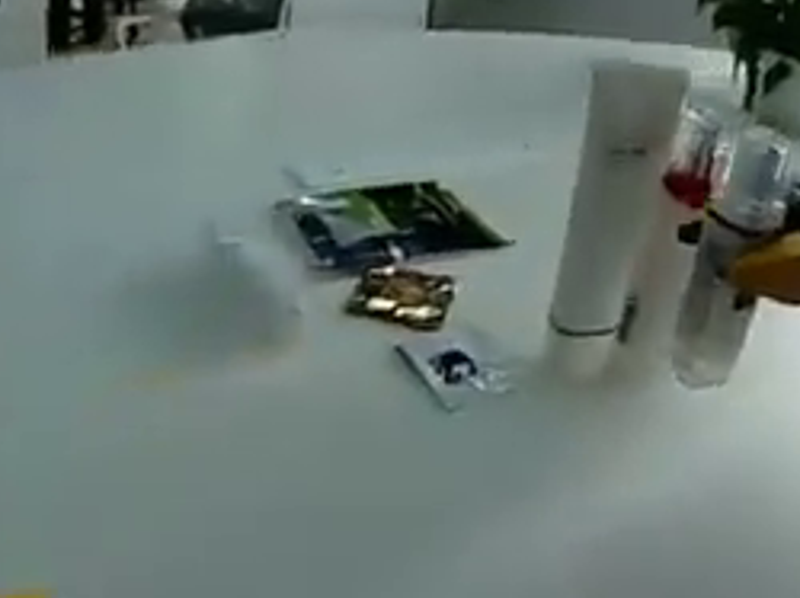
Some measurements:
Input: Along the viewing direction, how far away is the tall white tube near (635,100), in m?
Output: Around 0.313 m
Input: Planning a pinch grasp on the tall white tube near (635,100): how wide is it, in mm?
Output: Around 43 mm
